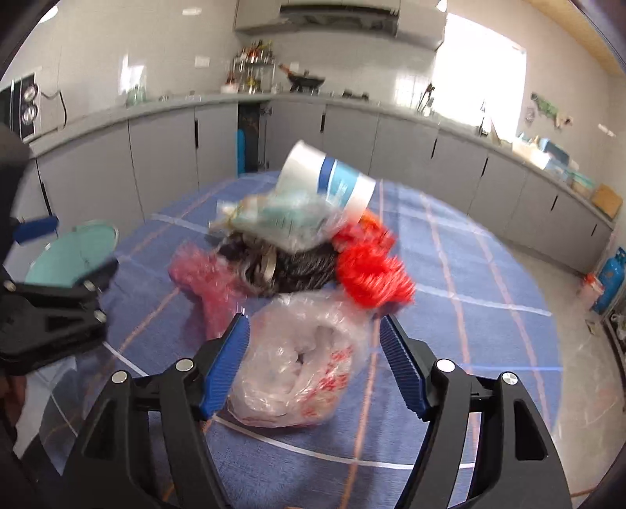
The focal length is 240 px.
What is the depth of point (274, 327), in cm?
12.6
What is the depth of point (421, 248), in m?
0.30
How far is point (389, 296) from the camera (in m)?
0.15
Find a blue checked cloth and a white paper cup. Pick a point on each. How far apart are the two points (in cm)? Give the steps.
Blue checked cloth: pixel (479, 311), depth ≈ 21.3 cm
White paper cup: pixel (309, 170), depth ≈ 20.9 cm
Difference across the image ≈ 22.9 cm
Depth difference = 21.3 - 20.9 = 0.4 cm
Straight-line distance = sqrt(difference across the image^2 + depth difference^2) = sqrt(22.9^2 + 0.4^2) = 22.9 cm
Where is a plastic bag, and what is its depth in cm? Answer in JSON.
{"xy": [309, 340], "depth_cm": 12.6}
